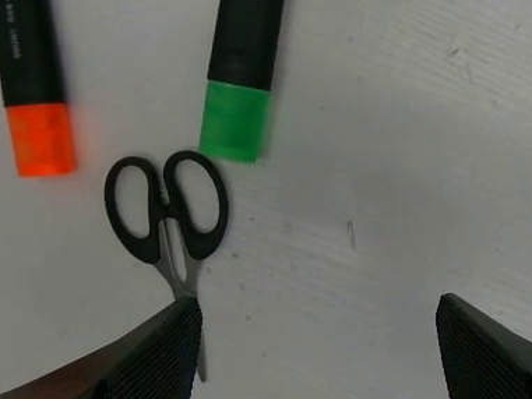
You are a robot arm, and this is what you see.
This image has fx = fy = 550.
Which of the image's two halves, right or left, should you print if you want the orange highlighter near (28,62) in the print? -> left
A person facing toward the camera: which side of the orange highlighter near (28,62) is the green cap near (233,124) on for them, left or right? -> left
